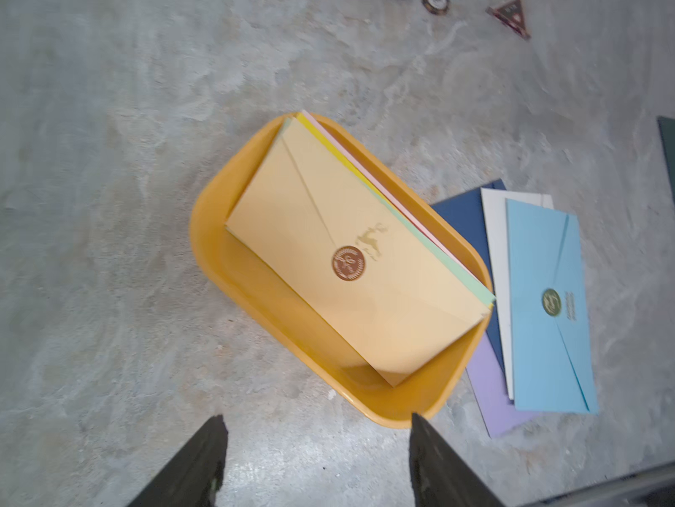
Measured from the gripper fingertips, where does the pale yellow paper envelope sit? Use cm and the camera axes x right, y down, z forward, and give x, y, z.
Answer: (-1.2, -9.4, 14.9)
